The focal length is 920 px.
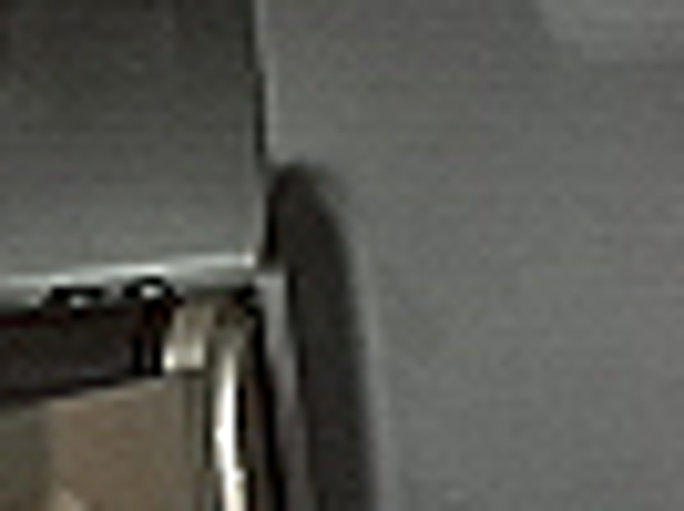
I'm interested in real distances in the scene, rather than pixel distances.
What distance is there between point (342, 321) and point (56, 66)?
0.232 metres

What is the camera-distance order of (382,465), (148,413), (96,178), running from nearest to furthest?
(148,413) < (382,465) < (96,178)

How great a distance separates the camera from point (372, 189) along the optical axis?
0.414 m

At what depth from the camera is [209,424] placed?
0.332 metres

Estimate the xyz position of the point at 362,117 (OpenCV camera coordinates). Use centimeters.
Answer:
(0.9, -6.2, 42.1)

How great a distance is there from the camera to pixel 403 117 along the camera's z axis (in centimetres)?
41.8

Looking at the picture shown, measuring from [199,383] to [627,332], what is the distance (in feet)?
0.570

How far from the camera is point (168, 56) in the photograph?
18.91 inches

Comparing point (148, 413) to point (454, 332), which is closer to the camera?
point (148, 413)

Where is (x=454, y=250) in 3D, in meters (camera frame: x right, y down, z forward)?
(0.045, -0.003, 0.407)

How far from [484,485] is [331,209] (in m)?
0.127

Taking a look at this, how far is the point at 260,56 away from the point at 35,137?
0.144 meters

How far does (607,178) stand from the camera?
0.405 m

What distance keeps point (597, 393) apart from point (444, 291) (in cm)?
6.9

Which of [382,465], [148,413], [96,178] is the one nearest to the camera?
[148,413]

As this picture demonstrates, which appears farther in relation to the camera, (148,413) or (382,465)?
(382,465)

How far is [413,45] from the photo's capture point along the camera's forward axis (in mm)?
422

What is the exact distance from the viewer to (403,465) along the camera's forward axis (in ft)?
1.282

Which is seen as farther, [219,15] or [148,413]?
[219,15]

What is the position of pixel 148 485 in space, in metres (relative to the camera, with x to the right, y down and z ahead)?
(-0.063, 0.075, 0.301)

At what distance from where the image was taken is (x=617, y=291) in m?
0.398

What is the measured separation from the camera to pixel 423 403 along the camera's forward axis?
0.396 meters

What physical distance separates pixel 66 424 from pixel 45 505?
2.4 cm
